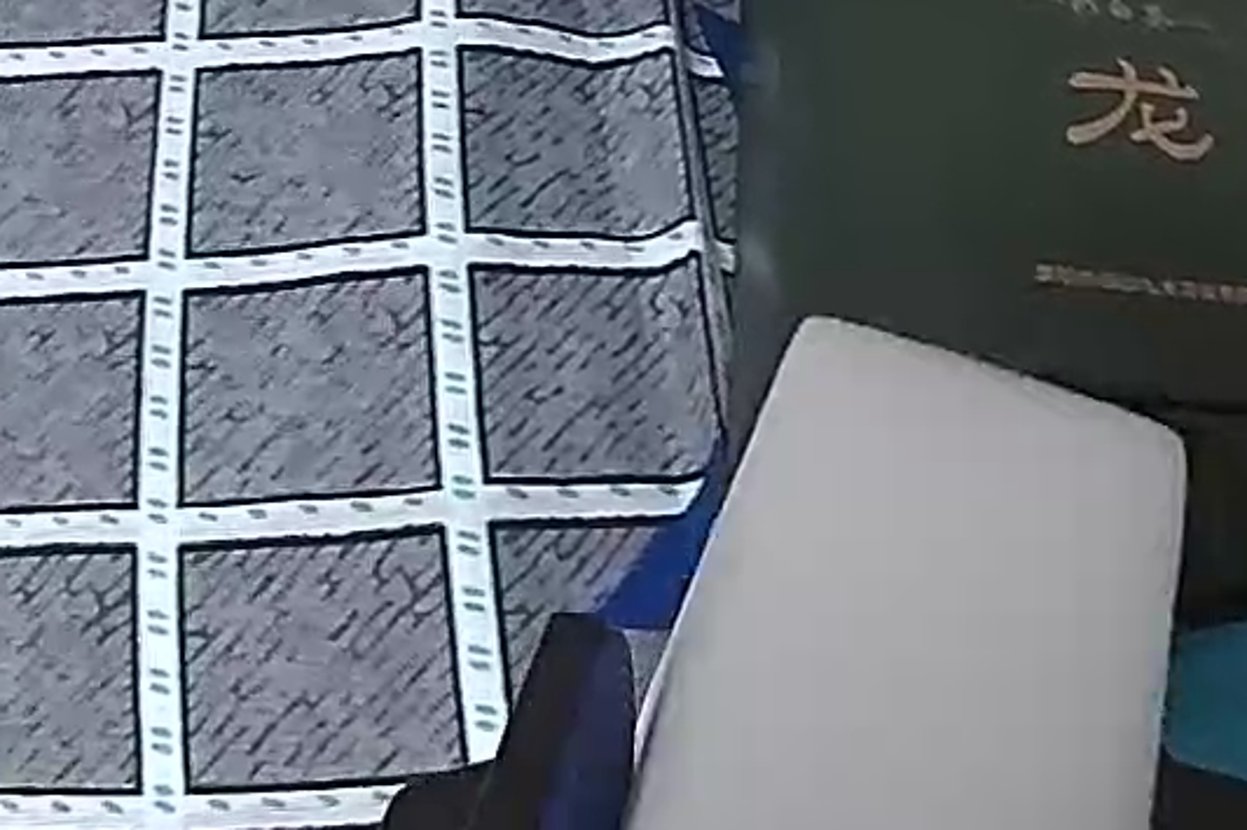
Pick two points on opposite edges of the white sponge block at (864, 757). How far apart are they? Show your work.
Physical size ~ 3.5 cm
Endpoints: (641, 711), (1150, 816)
Size in pixels = sqrt((1150 - 641)**2 + (816 - 711)**2) = 520 px
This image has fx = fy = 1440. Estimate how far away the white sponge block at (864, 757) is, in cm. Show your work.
Distance from the camera = focal length * physical size / size in pixels = 1440 * 3.5 / 520 = 9.7 cm
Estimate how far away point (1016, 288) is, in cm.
15.0
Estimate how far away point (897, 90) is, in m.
0.163
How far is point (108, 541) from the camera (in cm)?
17.5
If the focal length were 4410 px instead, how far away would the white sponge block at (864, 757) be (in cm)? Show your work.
Distance from the camera = focal length * physical size / size in pixels = 4410 * 3.5 / 520 = 29.7 cm
